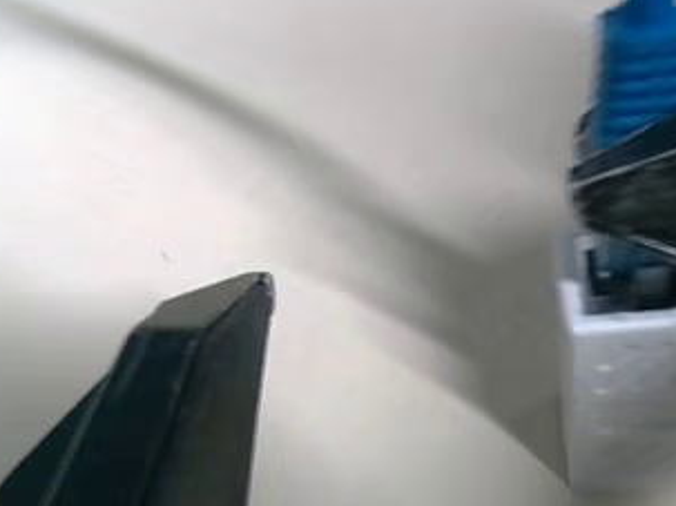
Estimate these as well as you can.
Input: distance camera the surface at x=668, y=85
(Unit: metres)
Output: Measured from the camera, the surface at x=668, y=85 is 0.080 meters away.
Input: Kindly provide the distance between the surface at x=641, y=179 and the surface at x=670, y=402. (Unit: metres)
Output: The distance of the surface at x=641, y=179 from the surface at x=670, y=402 is about 0.032 meters.
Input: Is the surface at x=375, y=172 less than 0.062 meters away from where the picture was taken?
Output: no
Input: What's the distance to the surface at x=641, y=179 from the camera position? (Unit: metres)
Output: From the lens, the surface at x=641, y=179 is about 0.082 meters away.
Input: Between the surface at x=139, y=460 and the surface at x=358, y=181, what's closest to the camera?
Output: Between the surface at x=358, y=181 and the surface at x=139, y=460, the nearer to the camera turns out to be the surface at x=139, y=460.
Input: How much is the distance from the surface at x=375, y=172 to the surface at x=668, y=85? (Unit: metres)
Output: The distance of the surface at x=375, y=172 from the surface at x=668, y=85 is about 0.077 meters.
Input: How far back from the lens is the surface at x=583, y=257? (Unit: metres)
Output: The distance from the camera to the surface at x=583, y=257 is 0.095 meters.
